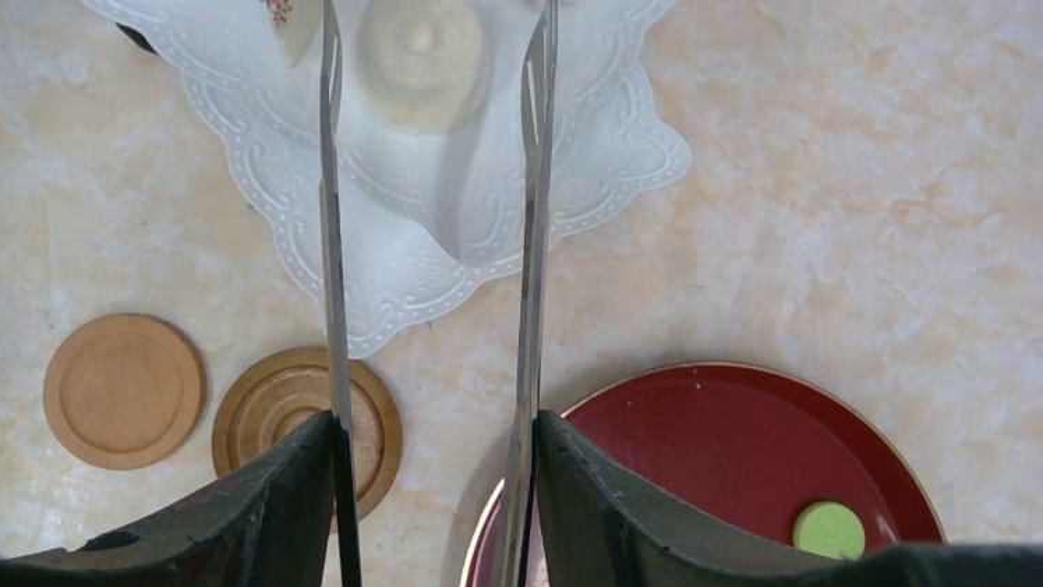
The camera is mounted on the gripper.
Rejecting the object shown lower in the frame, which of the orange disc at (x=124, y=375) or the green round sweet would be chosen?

the orange disc

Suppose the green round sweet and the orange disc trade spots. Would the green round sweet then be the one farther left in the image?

yes

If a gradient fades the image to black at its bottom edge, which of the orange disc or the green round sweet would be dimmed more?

the green round sweet

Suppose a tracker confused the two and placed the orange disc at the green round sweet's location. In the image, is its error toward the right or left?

right

